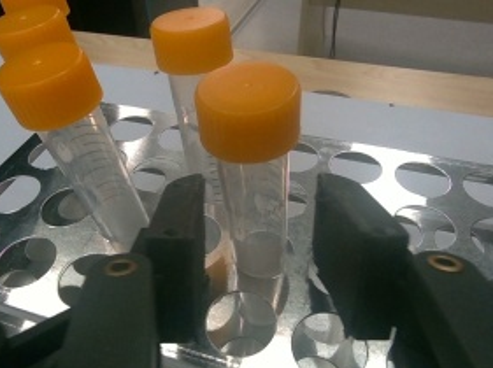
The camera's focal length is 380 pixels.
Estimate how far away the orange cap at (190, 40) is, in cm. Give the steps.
Real span ≈ 2.0 cm
Edges: (154, 46), (231, 35)
Apparent span = sqrt((231 - 154)^2 + (46 - 35)^2) = 78 px
Distance from the camera = focal length * real span / apparent span = 380 * 2.0 / 78 = 9.7 cm
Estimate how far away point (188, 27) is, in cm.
9.6
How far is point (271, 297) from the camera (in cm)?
10.6
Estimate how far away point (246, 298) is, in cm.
10.6
